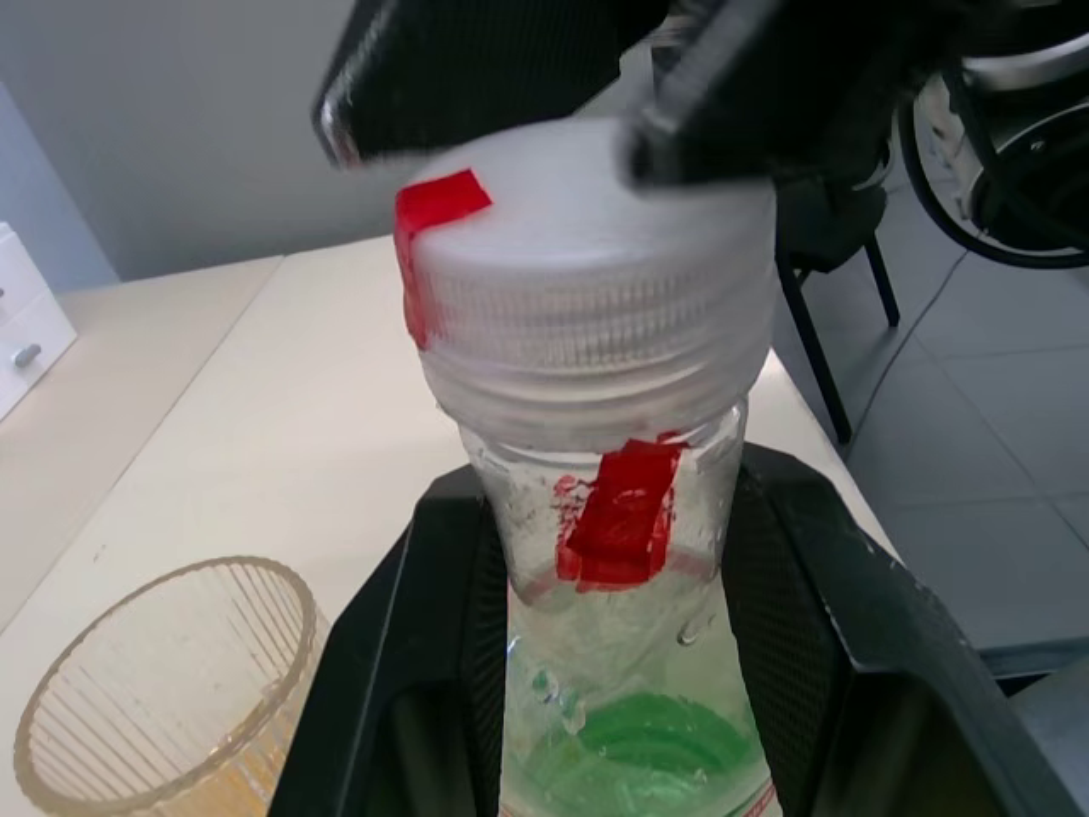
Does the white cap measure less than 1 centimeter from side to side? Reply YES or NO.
NO
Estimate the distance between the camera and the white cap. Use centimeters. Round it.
~5 centimeters
